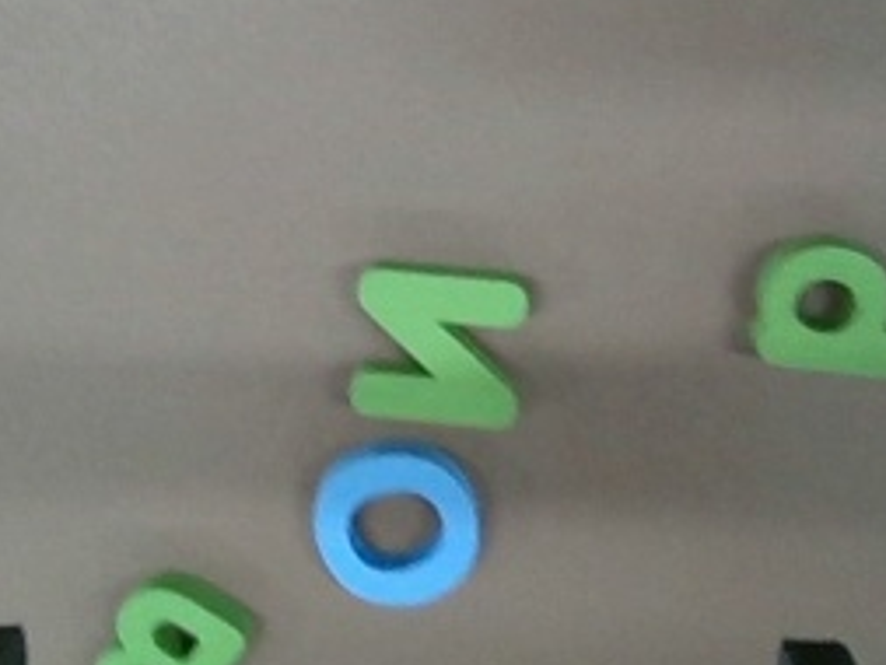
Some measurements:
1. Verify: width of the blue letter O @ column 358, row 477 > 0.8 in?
yes
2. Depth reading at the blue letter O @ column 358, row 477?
10.4 in
